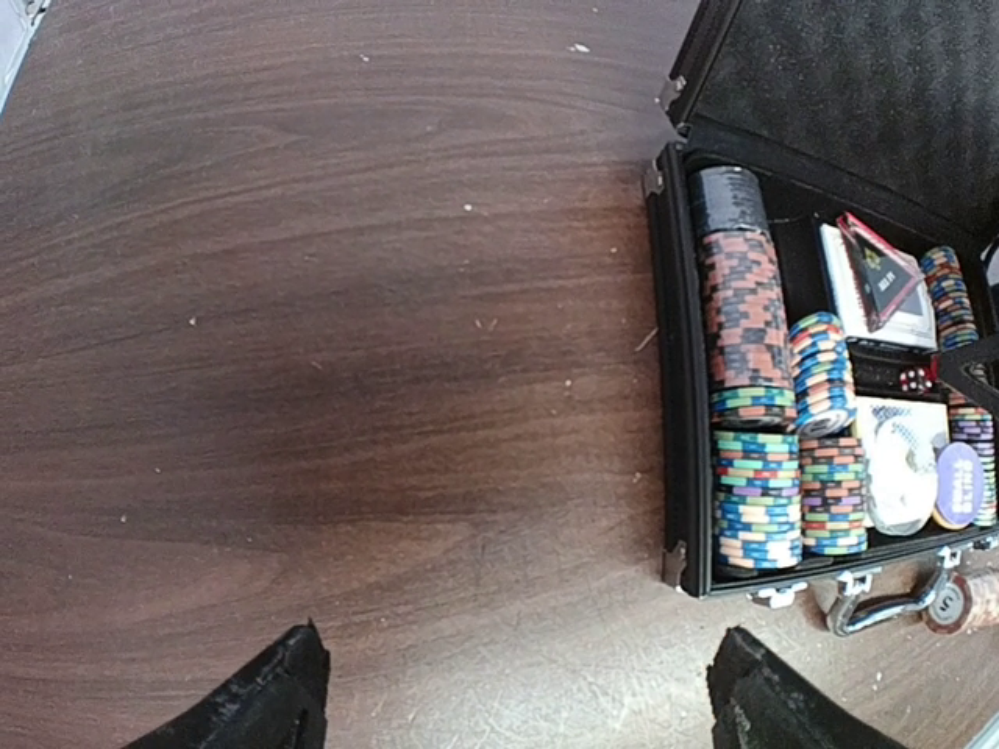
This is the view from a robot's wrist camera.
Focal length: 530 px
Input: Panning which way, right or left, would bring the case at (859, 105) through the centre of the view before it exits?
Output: right
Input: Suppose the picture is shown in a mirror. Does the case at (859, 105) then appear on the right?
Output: no
